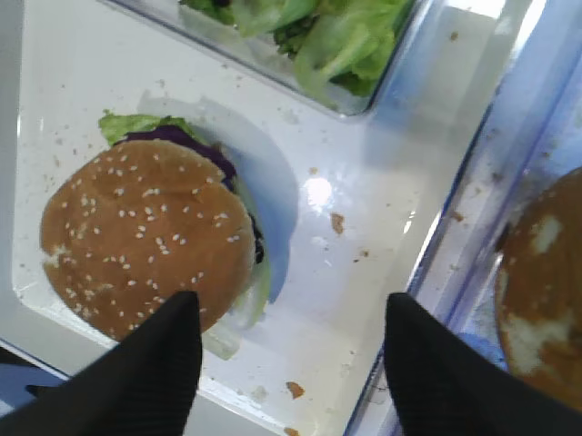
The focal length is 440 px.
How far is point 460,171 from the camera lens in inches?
7.66

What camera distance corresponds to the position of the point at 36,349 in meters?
0.287

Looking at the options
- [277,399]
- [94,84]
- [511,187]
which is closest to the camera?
[511,187]

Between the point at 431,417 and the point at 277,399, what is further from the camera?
the point at 277,399

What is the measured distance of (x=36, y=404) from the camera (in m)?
0.070

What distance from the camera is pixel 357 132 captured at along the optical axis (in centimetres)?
20.3

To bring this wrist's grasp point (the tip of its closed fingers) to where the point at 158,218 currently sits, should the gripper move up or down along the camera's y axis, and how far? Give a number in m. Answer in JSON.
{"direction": "up", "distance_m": 0.027}

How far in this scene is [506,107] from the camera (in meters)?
0.182

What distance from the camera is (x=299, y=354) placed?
248 millimetres

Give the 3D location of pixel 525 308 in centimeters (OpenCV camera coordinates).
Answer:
(7.9, 3.5, 15.2)

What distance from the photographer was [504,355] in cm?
16.9

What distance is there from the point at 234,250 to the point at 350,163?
0.068 meters

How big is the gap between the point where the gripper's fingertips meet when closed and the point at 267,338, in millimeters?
140

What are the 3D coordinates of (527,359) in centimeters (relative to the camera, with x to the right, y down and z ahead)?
(7.9, 5.2, 15.1)

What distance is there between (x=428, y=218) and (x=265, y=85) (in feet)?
0.321

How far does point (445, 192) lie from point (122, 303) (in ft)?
0.489

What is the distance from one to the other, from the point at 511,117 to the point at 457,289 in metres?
0.082

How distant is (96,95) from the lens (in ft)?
0.795

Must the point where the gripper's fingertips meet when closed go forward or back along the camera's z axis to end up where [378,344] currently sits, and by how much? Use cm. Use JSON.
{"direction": "back", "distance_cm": 3.1}

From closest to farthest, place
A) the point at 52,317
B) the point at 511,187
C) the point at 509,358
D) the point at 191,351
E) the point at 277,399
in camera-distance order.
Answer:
1. the point at 191,351
2. the point at 509,358
3. the point at 511,187
4. the point at 277,399
5. the point at 52,317

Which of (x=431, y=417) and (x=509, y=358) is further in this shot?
(x=509, y=358)

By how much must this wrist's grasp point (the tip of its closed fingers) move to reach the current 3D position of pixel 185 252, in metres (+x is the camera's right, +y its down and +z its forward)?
(-0.044, -0.013, 0.062)

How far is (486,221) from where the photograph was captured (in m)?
0.198

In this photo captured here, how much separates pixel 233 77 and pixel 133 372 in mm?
163

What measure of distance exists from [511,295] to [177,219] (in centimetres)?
13.0

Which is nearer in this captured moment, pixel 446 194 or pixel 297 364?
pixel 446 194

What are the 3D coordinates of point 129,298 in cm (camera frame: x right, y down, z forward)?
(-6.9, 4.0, 18.9)
